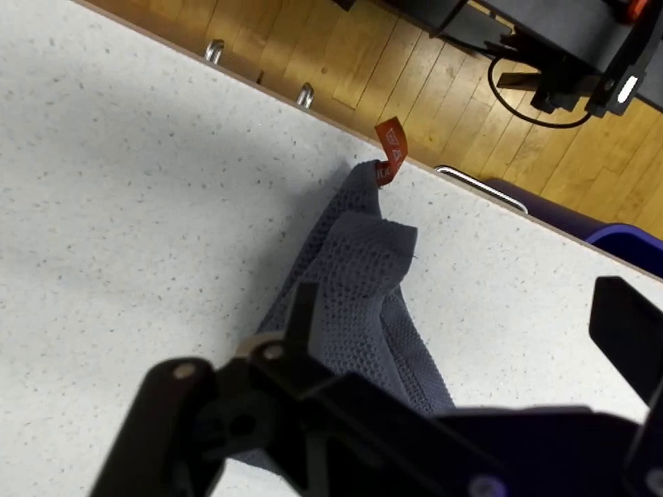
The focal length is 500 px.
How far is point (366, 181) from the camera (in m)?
0.283
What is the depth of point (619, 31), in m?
0.382
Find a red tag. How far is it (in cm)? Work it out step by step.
Position in the image: (391, 145)
Endpoints: (390, 118), (391, 181)
Size in pixels = sqrt((391 - 390)^2 + (181 - 118)^2) = 63 px
Real size ≈ 3.3 cm
Depth = focal length * real size / size in pixels = 500 * 3.3 / 63 = 26.2 cm
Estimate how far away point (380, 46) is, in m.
1.101
